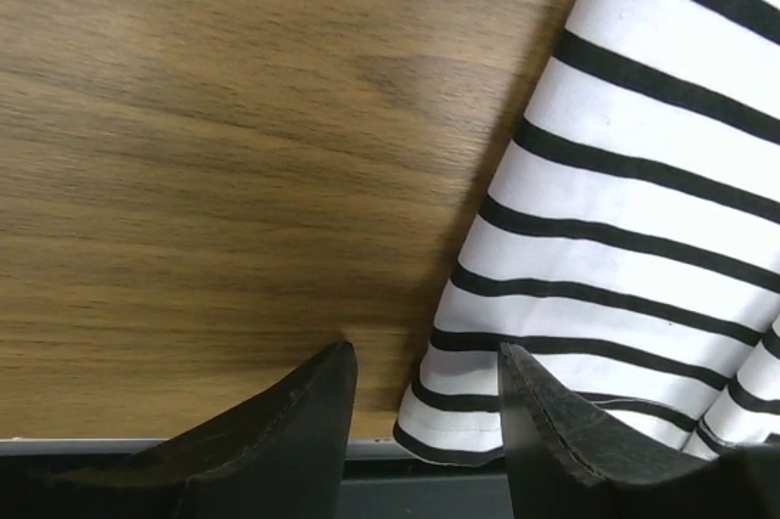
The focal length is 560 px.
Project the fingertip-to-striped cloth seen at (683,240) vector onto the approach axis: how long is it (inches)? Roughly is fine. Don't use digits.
One inch.
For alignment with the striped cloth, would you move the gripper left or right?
Right.
